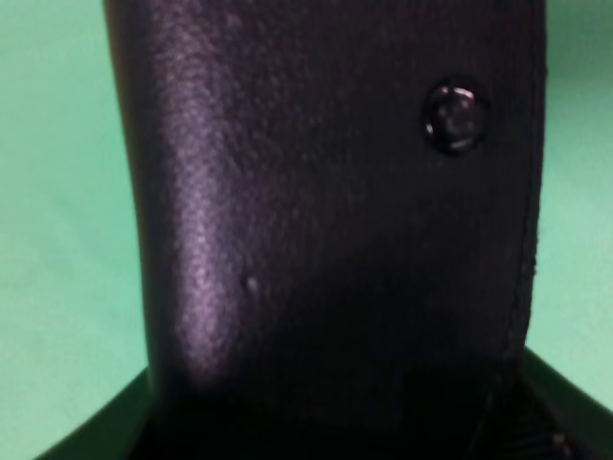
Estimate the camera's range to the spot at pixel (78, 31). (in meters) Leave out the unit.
0.252
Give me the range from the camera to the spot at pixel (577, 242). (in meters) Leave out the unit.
0.218
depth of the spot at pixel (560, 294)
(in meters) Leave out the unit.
0.222
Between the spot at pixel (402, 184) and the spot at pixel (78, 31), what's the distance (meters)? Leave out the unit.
0.230
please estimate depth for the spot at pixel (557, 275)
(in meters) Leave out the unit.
0.222
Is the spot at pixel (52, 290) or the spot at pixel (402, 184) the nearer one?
spot at pixel (402, 184)
